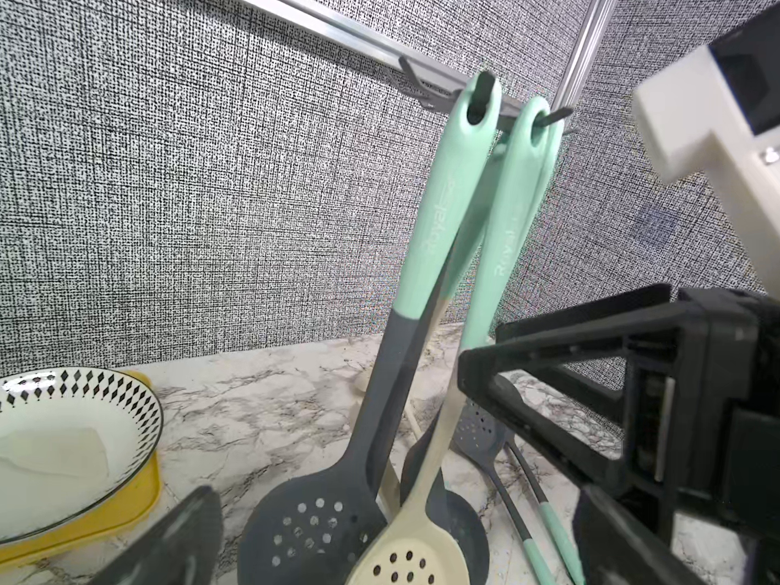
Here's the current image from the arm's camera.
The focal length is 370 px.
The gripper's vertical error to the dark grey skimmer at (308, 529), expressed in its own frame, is 14.6 cm down.
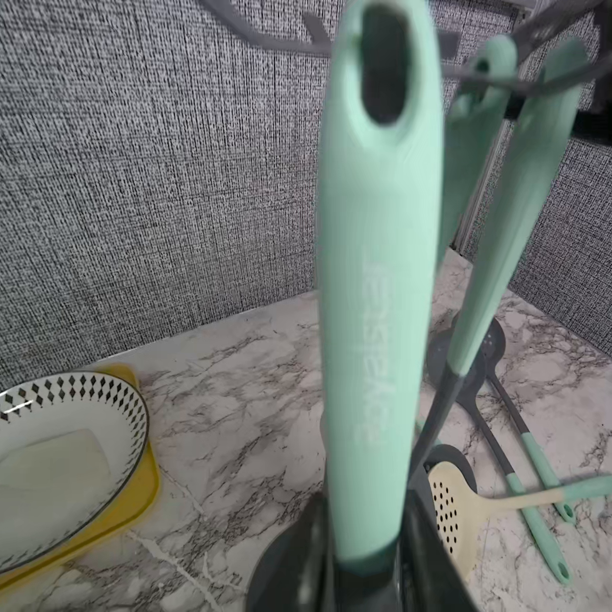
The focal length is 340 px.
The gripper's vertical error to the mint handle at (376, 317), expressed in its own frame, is 6.4 cm up.
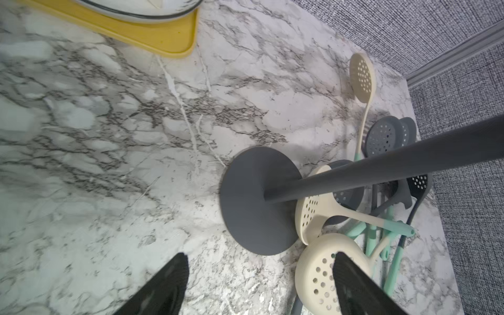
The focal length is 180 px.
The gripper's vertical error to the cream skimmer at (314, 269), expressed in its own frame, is 12.1 cm down.
